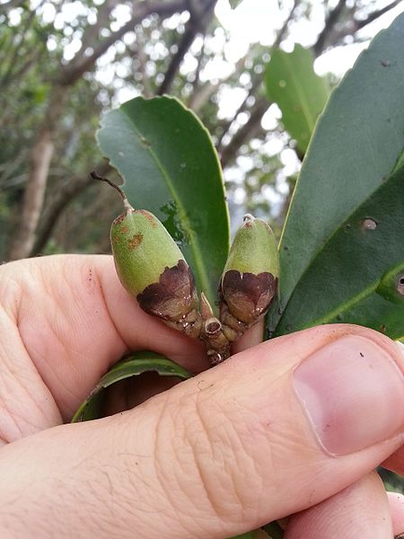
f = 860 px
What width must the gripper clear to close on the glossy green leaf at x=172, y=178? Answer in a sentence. From the image, the width of the glossy green leaf at x=172, y=178 is estimated at 2 cm.
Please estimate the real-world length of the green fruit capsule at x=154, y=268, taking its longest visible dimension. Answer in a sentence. Measured end to end, the green fruit capsule at x=154, y=268 is approximately 3 cm.
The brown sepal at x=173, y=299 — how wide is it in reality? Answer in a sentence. The true width of the brown sepal at x=173, y=299 is 1 cm.
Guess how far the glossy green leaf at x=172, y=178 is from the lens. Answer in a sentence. The picture puts the glossy green leaf at x=172, y=178 at a depth of 17 cm.
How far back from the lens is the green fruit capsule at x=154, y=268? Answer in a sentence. In this image, the depth of the green fruit capsule at x=154, y=268 is roughly 14 cm.
